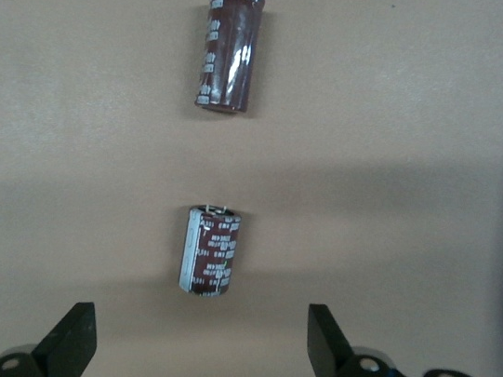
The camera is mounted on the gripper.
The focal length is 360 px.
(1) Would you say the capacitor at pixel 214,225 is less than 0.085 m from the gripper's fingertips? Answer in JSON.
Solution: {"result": true}
